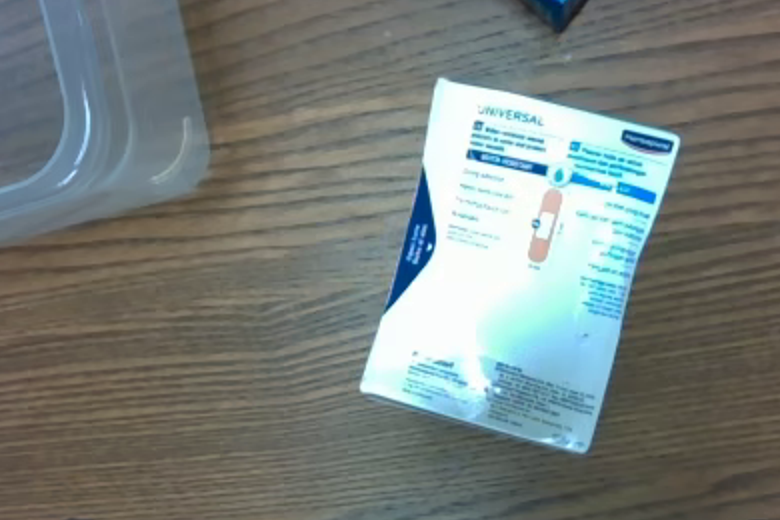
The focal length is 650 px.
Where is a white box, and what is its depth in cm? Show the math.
Location: (543, 175)
Endpoints: (479, 425), (559, 107)
Size in the image = sqrt((559 - 479)**2 + (425 - 107)**2) = 328 px
Real size ~ 10.6 cm
Depth = focal length * real size / size in the image = 650 * 10.6 / 328 = 21.0 cm
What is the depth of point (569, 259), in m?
0.21
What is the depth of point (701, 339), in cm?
24.3
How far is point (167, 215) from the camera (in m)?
0.27
